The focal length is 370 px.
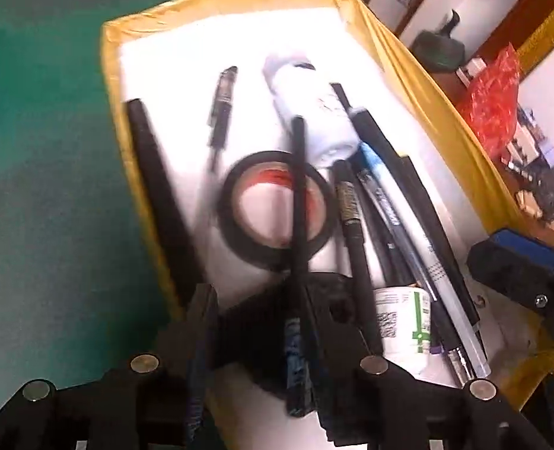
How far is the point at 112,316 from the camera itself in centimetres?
15.7

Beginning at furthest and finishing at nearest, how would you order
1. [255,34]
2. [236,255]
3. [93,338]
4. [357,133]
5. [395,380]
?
[255,34], [357,133], [236,255], [93,338], [395,380]

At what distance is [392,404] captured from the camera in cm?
6.7

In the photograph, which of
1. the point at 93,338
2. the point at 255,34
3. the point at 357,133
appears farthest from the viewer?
the point at 255,34

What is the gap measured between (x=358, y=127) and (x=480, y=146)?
80mm

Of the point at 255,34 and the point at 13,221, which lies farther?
the point at 255,34

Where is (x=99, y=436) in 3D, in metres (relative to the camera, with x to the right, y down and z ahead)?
(-0.033, 0.042, 0.056)

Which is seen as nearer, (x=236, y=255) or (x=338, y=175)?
(x=236, y=255)

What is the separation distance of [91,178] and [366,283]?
0.496ft

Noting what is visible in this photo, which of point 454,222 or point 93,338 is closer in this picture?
point 93,338

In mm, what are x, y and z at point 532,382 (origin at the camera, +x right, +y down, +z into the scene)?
(150, 94, 159)

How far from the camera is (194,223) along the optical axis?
0.180 meters

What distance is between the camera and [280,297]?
162 mm

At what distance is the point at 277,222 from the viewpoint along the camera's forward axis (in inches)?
7.53

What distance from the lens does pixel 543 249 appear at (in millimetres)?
131

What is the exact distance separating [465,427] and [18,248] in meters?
0.197

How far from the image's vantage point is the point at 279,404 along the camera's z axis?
159 mm

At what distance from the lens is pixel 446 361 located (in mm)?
185

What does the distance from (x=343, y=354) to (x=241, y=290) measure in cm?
9.6

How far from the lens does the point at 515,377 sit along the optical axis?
0.178 metres

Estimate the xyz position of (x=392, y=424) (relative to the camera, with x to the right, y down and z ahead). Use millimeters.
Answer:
(23, 39, 61)

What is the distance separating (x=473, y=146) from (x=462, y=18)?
1.254m

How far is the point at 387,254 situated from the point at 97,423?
17.0cm
